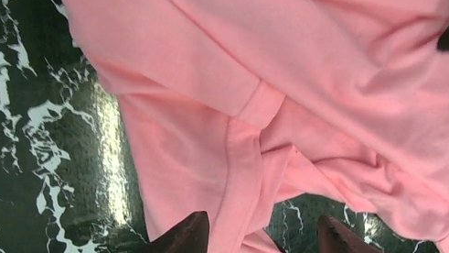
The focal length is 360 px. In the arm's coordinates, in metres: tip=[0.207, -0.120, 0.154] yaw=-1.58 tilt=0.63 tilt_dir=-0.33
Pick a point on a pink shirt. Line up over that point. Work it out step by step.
Pink shirt: pixel (339, 90)
Where the gripper would land: (227, 159)
Gap right in the image ≈ 0.089 m
Gap up in the image ≈ 0.049 m
Image right, in the arm's axes = (cos(yaw), sin(yaw)) = (cos(-1.58), sin(-1.58)) = (-0.009, -1.000)
Image up, in the arm's axes = (-sin(yaw), cos(yaw)) = (1.000, -0.009)
Move = gap right × image right + gap up × image up = 0.089 × (-0.009, -1.000) + 0.049 × (1.000, -0.009) = (0.048, -0.089) m
New position = tip + move = (0.207, -0.120) + (0.048, -0.089) = (0.255, -0.209) m
Length of the move = √(0.048² + (-0.089)²) = 0.101 m
Already lined up (within 0.02 m)? 0.101 ≥ 0.02, so no
